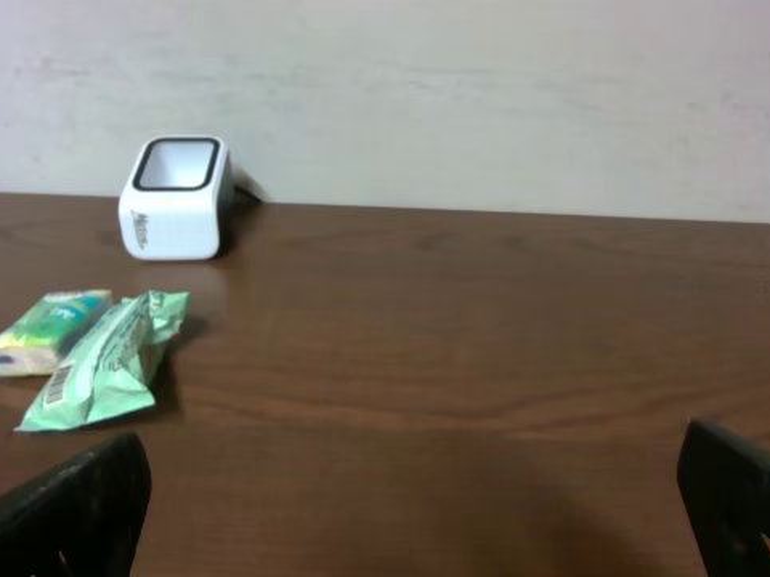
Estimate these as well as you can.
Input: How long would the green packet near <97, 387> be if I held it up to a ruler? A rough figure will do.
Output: Tip to tip, the green packet near <97, 387> measures about 11 cm.
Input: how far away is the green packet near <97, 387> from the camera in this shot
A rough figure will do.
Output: The distance from the camera to the green packet near <97, 387> is 30 cm.
